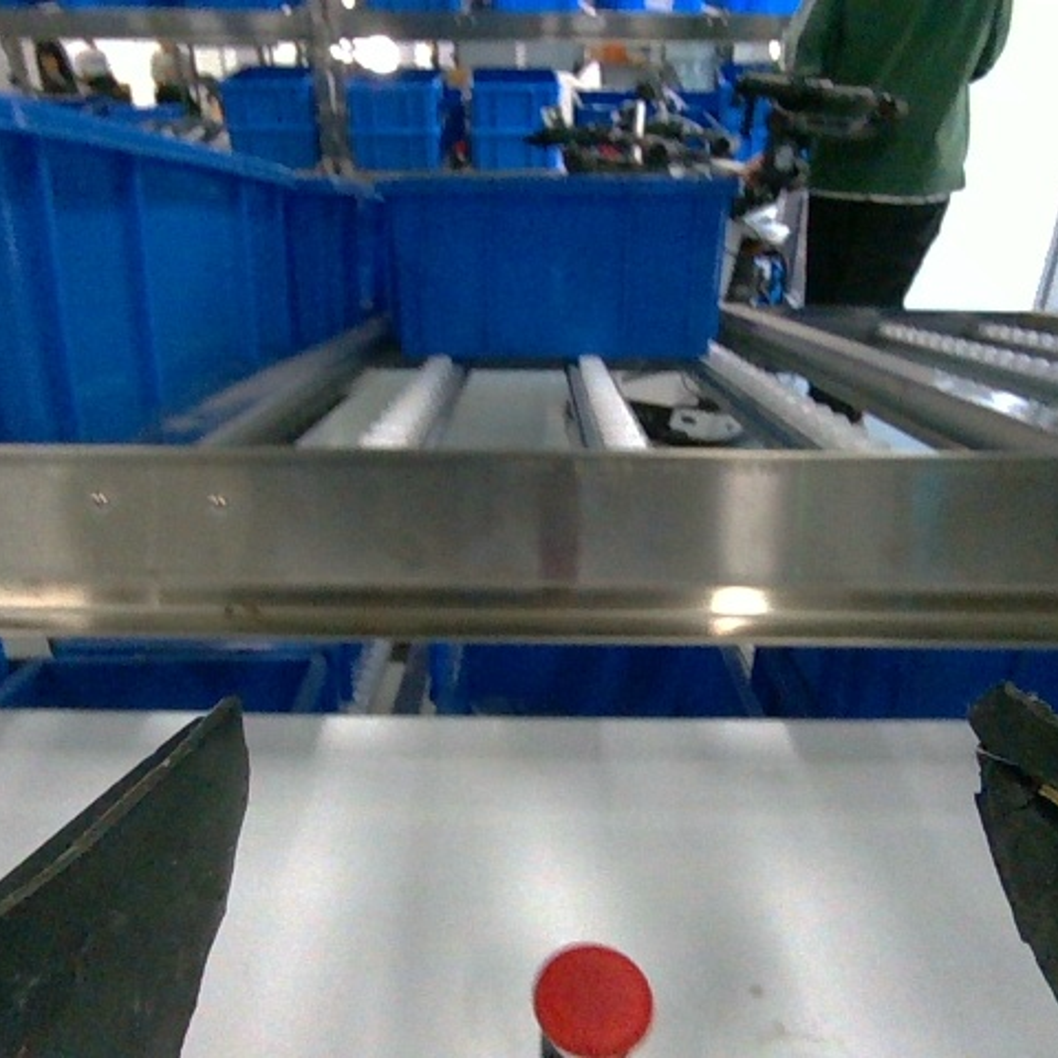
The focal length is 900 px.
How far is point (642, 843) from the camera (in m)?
0.435
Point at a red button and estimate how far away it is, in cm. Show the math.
Location: (594, 999)
Opposite edges: (534, 1000), (653, 1000)
Size in the image = 653 − 534 = 119 px
True size ≈ 3.8 cm
Depth = focal length × true size ÷ size in the image = 900 × 3.8 ÷ 119 = 28.7 cm
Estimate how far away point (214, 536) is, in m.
0.423
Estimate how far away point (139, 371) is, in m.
0.526
